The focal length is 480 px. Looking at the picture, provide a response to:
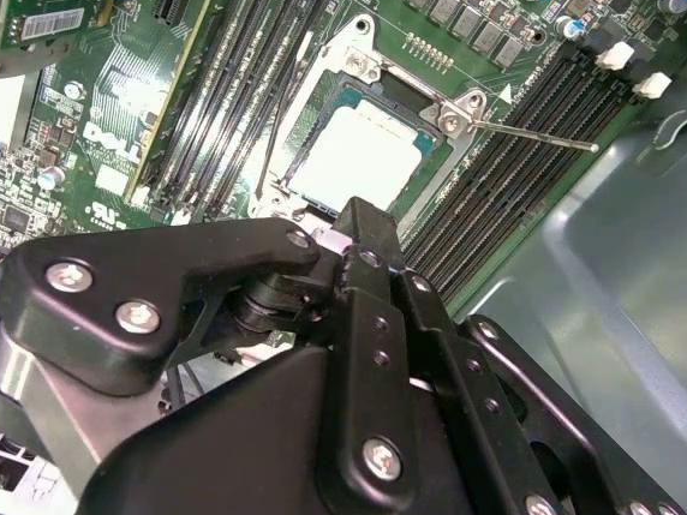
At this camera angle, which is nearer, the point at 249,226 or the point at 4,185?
the point at 249,226

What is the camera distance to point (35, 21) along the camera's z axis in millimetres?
134

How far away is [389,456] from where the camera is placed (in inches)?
2.52

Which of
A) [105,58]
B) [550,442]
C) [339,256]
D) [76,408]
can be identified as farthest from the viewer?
[105,58]

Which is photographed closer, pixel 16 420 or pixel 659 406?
pixel 16 420

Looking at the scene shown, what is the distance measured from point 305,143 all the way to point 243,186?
0.123 feet

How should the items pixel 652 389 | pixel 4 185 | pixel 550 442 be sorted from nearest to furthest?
pixel 550 442, pixel 652 389, pixel 4 185

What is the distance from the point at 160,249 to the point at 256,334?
0.112 feet

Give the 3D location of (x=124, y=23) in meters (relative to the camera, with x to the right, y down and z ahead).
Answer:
(-0.088, -0.094, 0.186)

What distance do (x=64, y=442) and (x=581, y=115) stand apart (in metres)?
0.215

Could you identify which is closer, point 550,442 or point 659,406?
point 550,442

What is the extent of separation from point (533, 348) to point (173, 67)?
0.191 meters

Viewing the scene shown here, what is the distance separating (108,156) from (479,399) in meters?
0.198

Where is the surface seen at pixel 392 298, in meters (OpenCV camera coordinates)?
(0.012, 0.010, 0.123)

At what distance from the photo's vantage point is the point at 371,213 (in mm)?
153

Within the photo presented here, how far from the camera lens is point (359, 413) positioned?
68mm

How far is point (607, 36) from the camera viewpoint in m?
0.173

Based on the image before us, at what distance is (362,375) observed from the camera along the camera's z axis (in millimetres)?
76

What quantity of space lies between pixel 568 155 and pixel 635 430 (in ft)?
0.388

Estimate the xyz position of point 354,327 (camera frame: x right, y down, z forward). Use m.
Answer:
(0.002, 0.013, 0.087)

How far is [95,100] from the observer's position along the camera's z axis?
201mm

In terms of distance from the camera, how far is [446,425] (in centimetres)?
8.6

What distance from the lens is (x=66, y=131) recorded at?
0.208m
